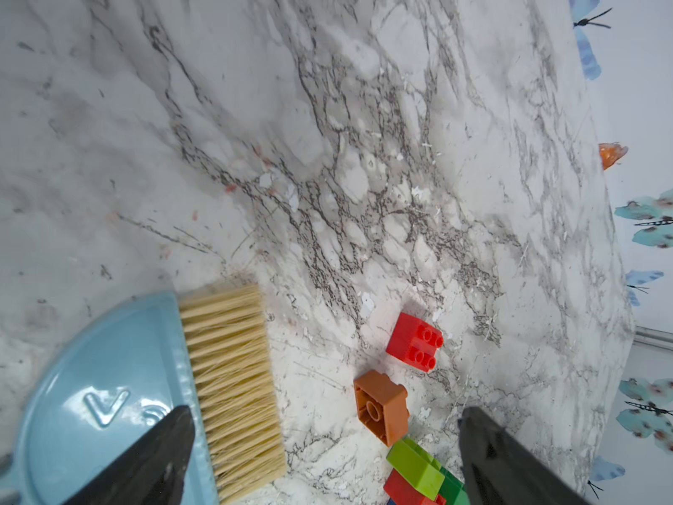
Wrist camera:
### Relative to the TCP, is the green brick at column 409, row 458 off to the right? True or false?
true

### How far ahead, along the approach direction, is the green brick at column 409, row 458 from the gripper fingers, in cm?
6.8 cm

